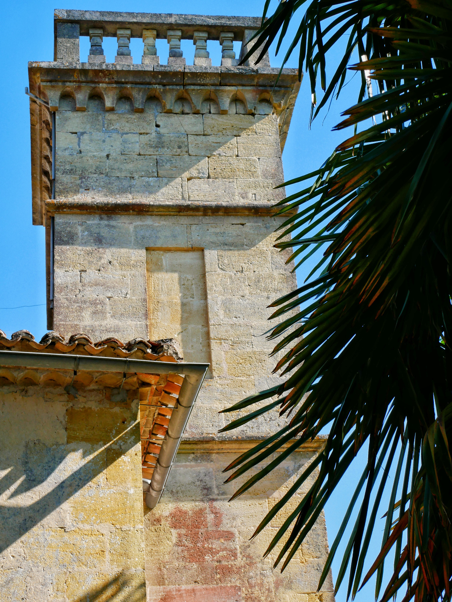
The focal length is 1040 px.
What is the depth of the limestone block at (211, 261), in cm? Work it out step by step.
Opposite edges: (210, 249), (212, 272)
Real size ≈ 26.2 cm
Apparent size = √((212 - 210)² + (272 - 249)²) = 23 px
Depth = focal length · real size / apparent size = 1040 · 26.2 / 23 = 1184.7 cm
